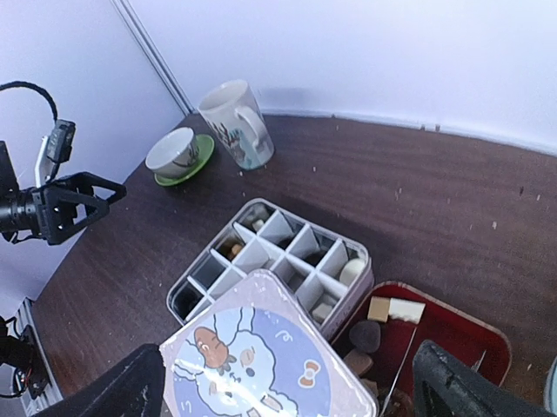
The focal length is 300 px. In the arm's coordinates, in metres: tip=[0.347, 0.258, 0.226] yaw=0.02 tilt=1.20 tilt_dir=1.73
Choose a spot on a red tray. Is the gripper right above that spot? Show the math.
Red tray: at (465, 336)
Going straight down, the gripper lands at: (353, 400)
Offset right in the picture ≈ 0.114 m
Offset up in the picture ≈ 0.046 m
Picture right, in the arm's axes = (cos(yaw), sin(yaw)) = (cos(0.02), sin(0.02)) = (1.000, 0.020)
Picture up, in the arm's axes = (-sin(yaw), cos(yaw)) = (-0.020, 1.000)
Move = offset right · picture right + offset up · picture up = 0.114 · (1.000, 0.020) + 0.046 · (-0.020, 1.000) = (0.113, 0.048) m
Target = tip + move = (0.347, 0.258) + (0.113, 0.048) = (0.460, 0.306) m
Distance to move = √(0.113² + 0.048²) = 0.123 m
Lined up (within 0.02 m)? 0.123 ≥ 0.02, so no
